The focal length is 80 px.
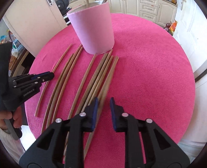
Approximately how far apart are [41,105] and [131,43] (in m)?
0.279

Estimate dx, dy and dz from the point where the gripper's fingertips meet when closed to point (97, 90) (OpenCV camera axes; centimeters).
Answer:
(-1.3, -1.7, 0.8)

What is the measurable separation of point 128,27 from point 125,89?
0.202 m

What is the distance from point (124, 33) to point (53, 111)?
0.887 ft

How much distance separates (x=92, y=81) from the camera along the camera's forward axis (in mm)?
146

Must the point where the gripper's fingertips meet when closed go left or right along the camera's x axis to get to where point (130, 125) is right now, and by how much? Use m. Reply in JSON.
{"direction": "right", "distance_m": 0.024}

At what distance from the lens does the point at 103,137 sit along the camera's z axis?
0.105 m

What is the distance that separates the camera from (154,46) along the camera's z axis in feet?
0.526

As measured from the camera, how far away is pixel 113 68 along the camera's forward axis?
152 mm

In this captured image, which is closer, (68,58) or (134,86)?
(134,86)

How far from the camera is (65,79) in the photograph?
0.161 meters

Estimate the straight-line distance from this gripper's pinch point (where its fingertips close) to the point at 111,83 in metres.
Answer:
0.034

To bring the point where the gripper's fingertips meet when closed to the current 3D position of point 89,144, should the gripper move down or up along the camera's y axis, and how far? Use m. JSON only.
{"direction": "down", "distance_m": 0.072}

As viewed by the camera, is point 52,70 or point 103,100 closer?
point 103,100

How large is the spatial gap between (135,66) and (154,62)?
0.155ft

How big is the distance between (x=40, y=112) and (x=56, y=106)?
0.070 m

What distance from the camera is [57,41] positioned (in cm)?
25.9

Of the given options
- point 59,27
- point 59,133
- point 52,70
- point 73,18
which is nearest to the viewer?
point 59,133

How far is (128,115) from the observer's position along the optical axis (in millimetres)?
77

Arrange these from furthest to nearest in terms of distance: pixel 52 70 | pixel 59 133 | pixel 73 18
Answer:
pixel 52 70 > pixel 73 18 > pixel 59 133

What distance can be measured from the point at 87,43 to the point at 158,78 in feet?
0.527

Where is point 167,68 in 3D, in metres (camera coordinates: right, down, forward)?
(0.138, -0.024, 0.131)

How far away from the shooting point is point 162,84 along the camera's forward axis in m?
0.121

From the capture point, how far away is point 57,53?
0.218 meters

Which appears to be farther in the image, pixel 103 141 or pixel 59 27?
pixel 59 27

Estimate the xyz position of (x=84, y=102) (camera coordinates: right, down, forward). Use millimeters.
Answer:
(-35, 40, 133)

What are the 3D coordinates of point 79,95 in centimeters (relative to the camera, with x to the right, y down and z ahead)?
(-4.6, 2.9, 14.3)
